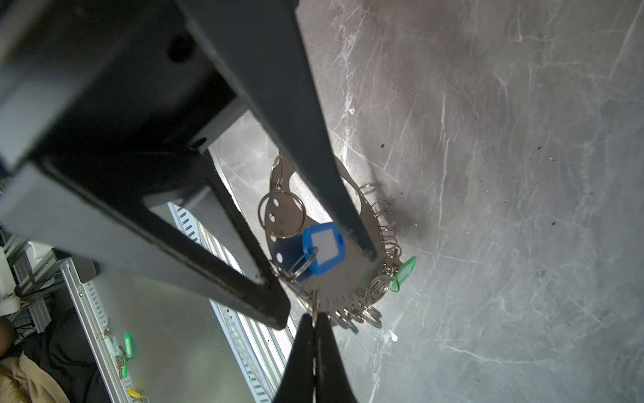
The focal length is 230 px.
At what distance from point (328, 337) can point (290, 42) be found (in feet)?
0.269

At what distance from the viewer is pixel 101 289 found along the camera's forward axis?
492 millimetres

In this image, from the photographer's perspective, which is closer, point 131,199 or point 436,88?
point 131,199

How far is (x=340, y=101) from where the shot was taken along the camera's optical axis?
0.845ft

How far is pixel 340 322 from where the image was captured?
125 mm

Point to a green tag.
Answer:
(404,270)

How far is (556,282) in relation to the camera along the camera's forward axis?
20.4 cm

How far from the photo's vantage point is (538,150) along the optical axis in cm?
19.8

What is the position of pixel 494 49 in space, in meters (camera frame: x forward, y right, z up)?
(0.202, 0.161, 0.121)

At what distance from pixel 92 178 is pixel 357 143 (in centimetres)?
23.1

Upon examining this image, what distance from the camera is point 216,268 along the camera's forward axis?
0.227ft

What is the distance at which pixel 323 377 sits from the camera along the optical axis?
2.46 inches

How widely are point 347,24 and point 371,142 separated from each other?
12.2 cm

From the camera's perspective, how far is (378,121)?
0.245 metres

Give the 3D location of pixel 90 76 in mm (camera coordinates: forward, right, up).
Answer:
(44, -43, 21)

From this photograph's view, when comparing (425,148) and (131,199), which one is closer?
(131,199)

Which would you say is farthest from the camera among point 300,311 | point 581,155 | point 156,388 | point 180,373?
point 156,388

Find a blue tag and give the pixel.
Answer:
[324,249]

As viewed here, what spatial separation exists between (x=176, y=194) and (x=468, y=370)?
316mm
